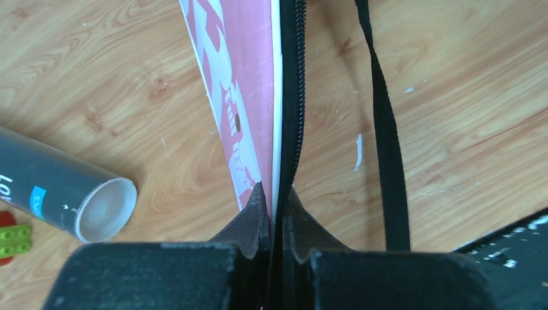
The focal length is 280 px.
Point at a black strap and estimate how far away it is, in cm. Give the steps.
Pixel: (389, 152)
Edge pixels: (374, 126), (395, 123)
Span in the image = √((395 − 374)² + (126 − 123)²) = 21 px
Actual span ≈ 1.8 cm
Distance = focal length × actual span ÷ span in the image = 280 × 1.8 ÷ 21 = 24.0 cm
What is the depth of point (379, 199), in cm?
24.6
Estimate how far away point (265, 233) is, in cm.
8.4
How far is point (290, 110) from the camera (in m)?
0.10
